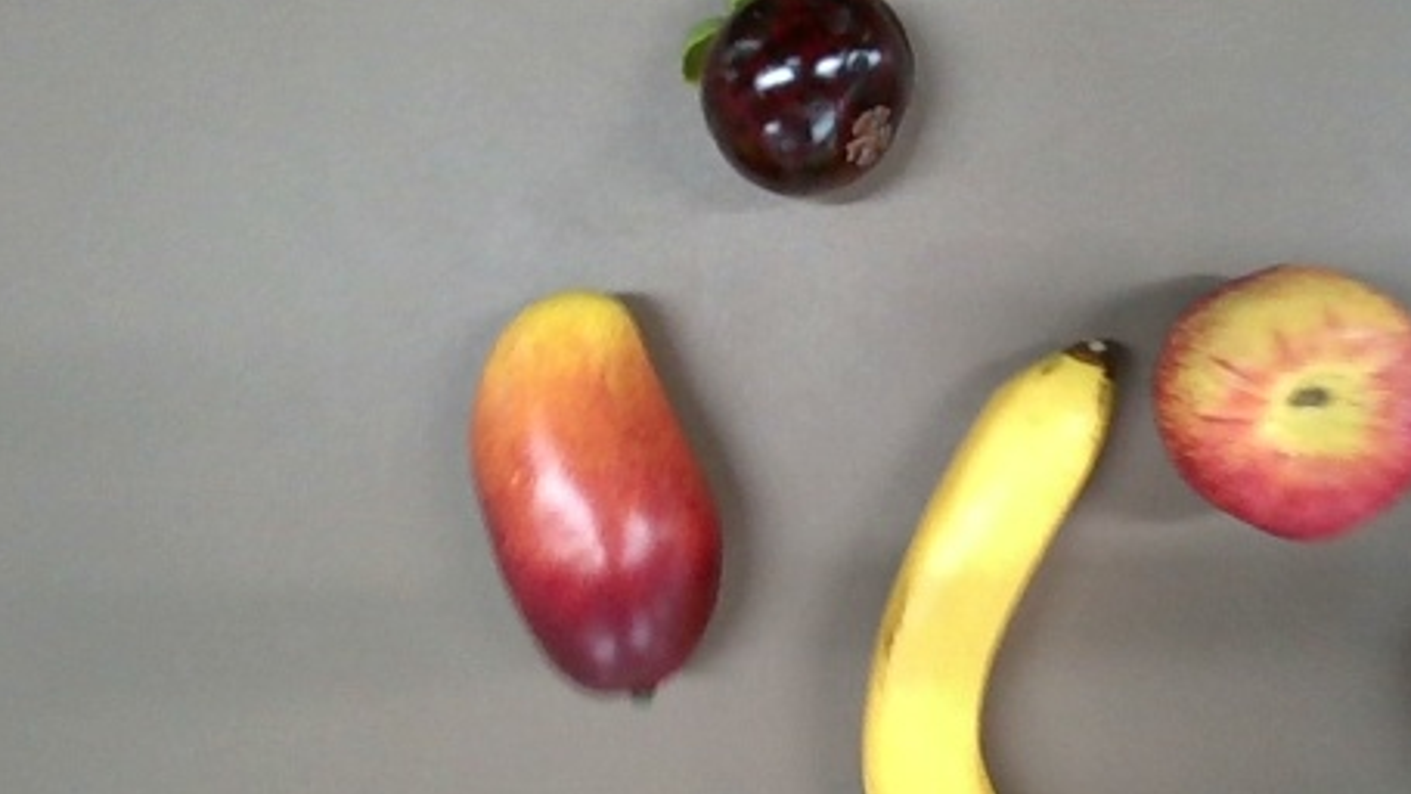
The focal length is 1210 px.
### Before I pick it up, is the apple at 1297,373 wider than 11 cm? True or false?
false

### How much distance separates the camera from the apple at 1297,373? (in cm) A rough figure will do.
31 cm

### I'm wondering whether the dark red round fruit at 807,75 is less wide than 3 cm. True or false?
false

